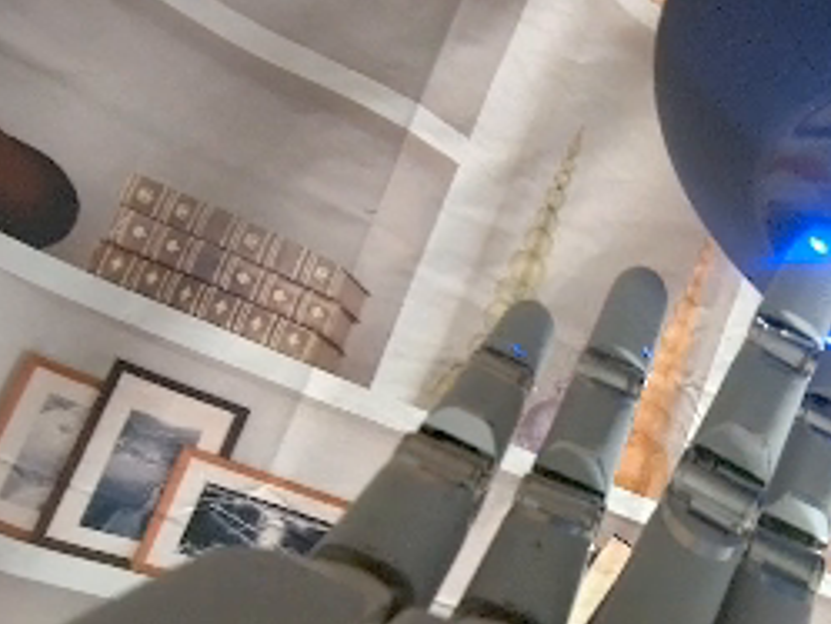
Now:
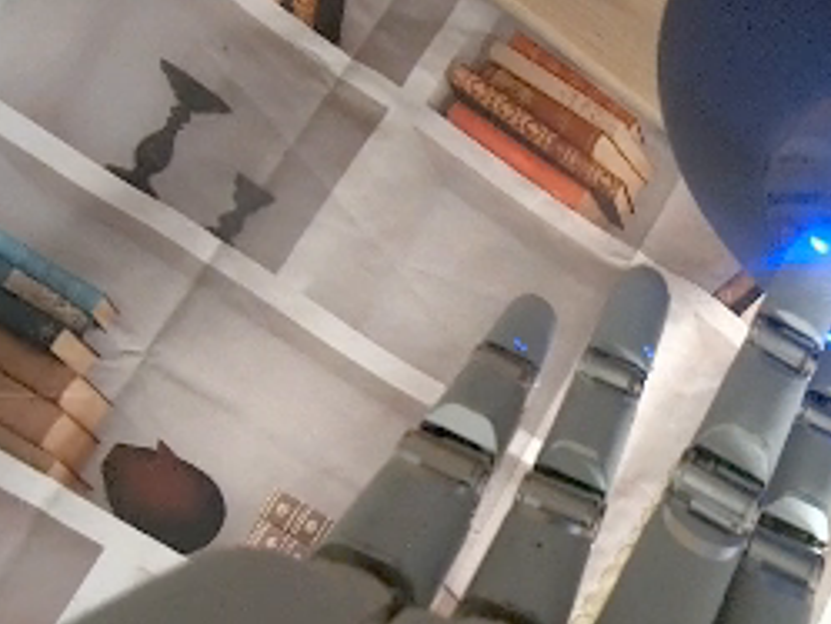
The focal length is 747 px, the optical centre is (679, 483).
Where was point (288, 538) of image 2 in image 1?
[157, 225]
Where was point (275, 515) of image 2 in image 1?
[137, 202]
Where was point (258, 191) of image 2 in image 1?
out of view
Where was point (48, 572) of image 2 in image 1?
out of view
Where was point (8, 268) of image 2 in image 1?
out of view
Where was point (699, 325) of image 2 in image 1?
out of view
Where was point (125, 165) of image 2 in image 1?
out of view
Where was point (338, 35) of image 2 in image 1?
out of view
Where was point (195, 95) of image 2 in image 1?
out of view
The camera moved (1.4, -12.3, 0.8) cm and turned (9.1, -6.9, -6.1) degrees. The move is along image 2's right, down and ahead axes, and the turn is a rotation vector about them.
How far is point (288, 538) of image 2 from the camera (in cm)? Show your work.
In image 1: (157, 225)
Lens distortion: small, but non-square pixels can throw off triangulation
Estimated depth ≈ 46.7 cm
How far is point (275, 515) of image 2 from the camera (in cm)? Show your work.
In image 1: (137, 202)
Lens distortion: small, but non-square pixels can throw off triangulation
Estimated depth ≈ 46.9 cm
